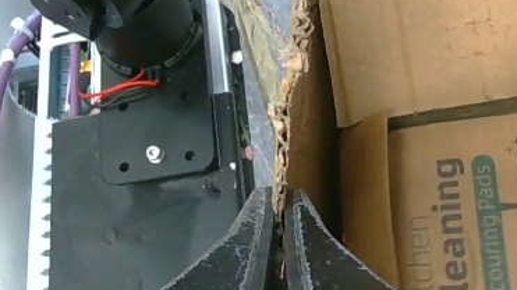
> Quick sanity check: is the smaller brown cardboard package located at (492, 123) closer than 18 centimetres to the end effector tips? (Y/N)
Y
